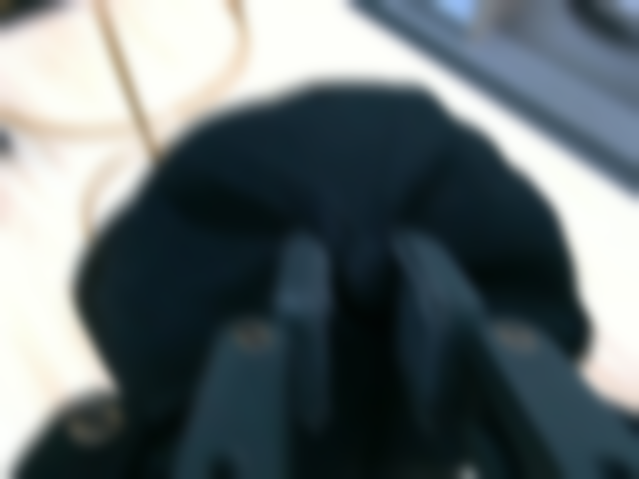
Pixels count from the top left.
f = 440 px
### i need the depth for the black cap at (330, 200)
About 4.5 inches.

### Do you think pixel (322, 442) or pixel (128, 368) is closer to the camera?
Pixel (322, 442).

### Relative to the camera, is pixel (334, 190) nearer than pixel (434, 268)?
No.

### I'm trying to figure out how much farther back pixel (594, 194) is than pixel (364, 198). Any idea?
About 13.1 inches.

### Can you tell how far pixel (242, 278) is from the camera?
About 4.8 inches.

